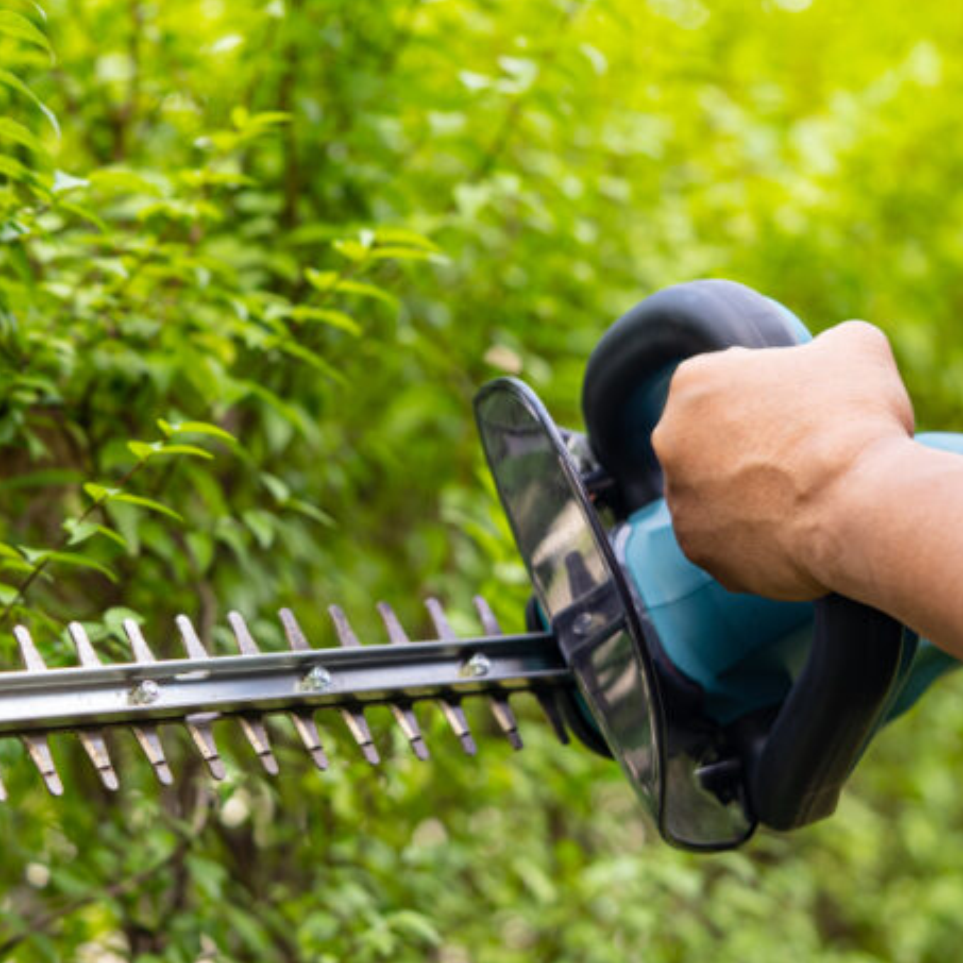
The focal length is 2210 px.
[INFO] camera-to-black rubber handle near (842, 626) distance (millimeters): 756
